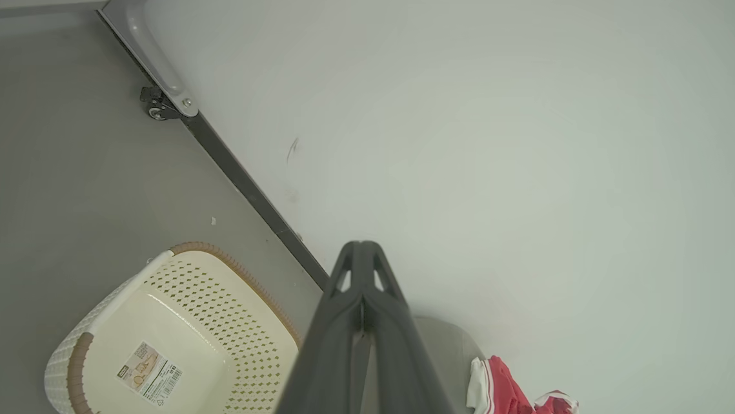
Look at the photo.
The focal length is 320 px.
Operator: What distance separates the basket at (166, 343) from the camera?
(A) 21.2 cm
(B) 46.3 cm
(C) 9.7 cm
Robot: B
Operator: Would you say the spot at (25, 163) or the spot at (640, 212) is farther from the camera?
(A) the spot at (25, 163)
(B) the spot at (640, 212)
Robot: B
Operator: how far away is the basket at (166, 343) from the spot at (640, 212)
(A) 120.0 cm
(B) 83.6 cm
Robot: B
Operator: Report the depth value at the spot at (50, 383).
(A) 9.8 cm
(B) 52.8 cm
(C) 30.1 cm
(D) 17.2 cm
Robot: C
